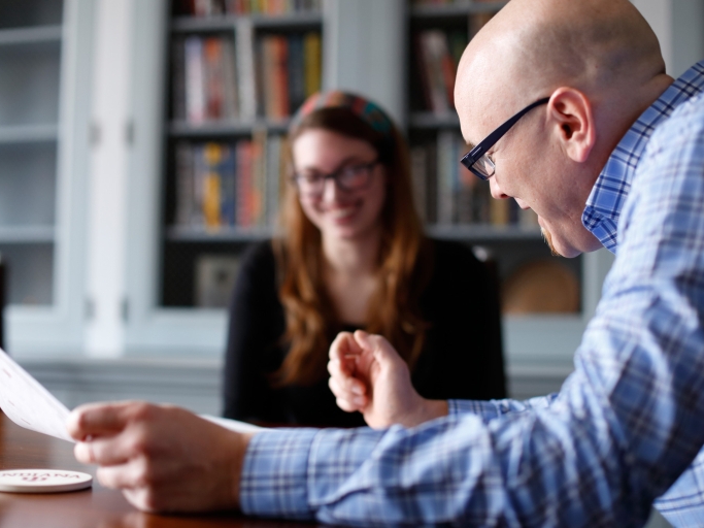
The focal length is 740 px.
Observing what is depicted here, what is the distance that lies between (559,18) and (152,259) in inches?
75.5

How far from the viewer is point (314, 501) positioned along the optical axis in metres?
0.57

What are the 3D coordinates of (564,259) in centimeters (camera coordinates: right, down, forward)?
(67, -1, 233)

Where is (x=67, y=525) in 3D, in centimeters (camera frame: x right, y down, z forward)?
(-22, 20, 57)

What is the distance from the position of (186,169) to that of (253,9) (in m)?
0.58

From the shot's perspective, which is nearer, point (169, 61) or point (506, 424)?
point (506, 424)

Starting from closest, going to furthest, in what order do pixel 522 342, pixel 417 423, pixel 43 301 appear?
pixel 417 423 → pixel 522 342 → pixel 43 301

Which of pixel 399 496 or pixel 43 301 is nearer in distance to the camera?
pixel 399 496

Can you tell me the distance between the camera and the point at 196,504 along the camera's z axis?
0.58 meters

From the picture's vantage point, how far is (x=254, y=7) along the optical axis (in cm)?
246

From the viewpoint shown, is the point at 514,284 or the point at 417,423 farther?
the point at 514,284

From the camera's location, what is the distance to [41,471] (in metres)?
0.74

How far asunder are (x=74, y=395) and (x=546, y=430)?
2245 mm

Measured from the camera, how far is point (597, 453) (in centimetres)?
51

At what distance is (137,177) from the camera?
8.07 ft

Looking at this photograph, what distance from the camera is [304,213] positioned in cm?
192

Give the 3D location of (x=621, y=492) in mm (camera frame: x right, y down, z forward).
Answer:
(185, 157, 509)

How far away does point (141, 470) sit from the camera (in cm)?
57

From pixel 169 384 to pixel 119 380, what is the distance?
181 millimetres

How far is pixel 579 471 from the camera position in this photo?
0.51 metres

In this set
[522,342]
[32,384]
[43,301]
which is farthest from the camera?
[43,301]

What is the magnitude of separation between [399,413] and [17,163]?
2.34 metres

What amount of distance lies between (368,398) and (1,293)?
3.66 feet
